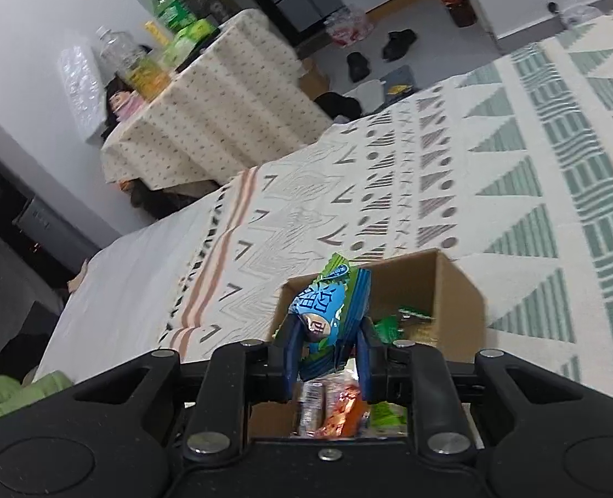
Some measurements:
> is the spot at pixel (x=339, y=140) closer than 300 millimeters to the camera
No.
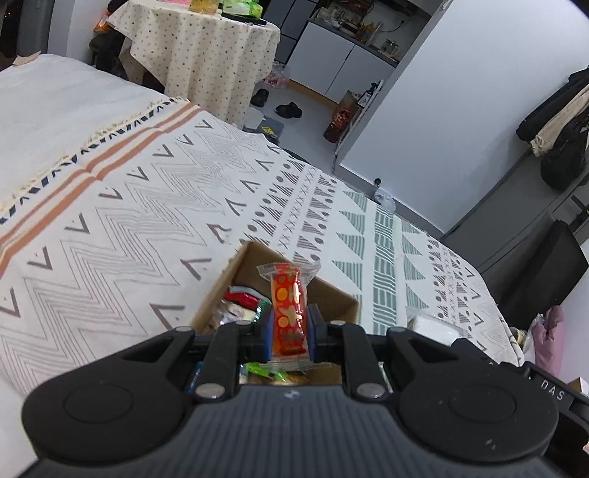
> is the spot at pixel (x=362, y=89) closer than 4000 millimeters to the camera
Yes.
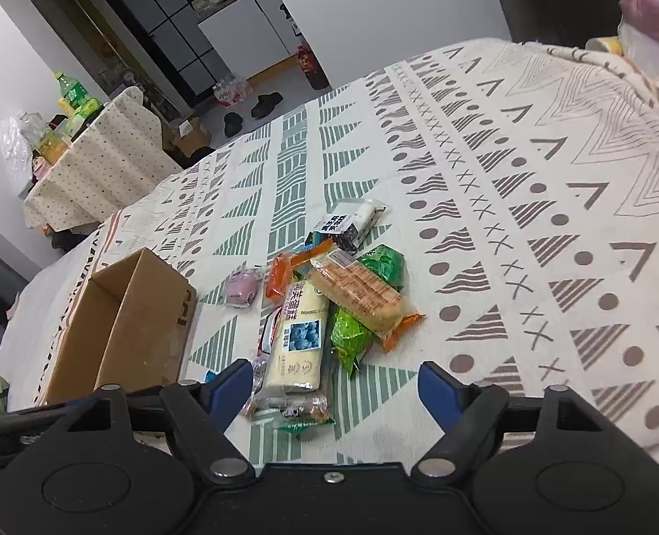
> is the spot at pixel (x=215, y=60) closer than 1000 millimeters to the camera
No.
